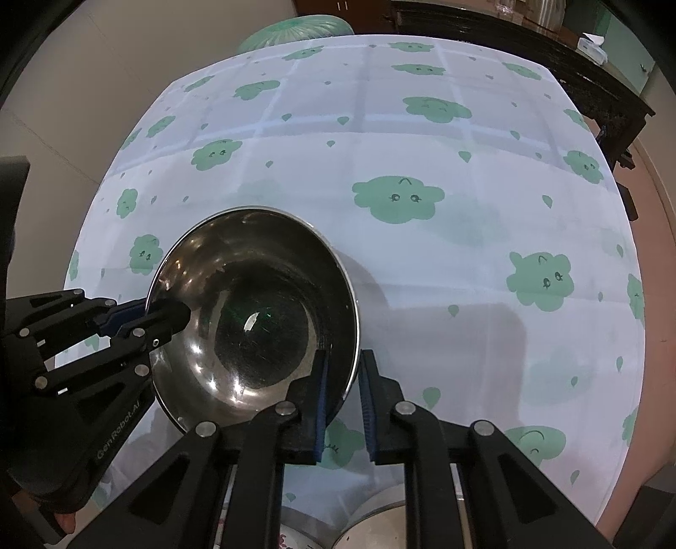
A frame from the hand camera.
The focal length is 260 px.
The camera sees the point at <171, 438> at a depth of 165mm.
The range from the camera to the point at <212, 96> is 275mm.
The range from the camera to the point at <297, 440> is 66mm.
The z-distance from the camera to the point at <126, 375> is 76mm.
The direct distance between the point at <212, 96> and the point at <171, 438> works out to 443mm.
Straight-line distance, the point at <126, 375> to the point at <297, 440>: 77mm.
The estimated depth of the point at <159, 357> from the camera is 129mm.
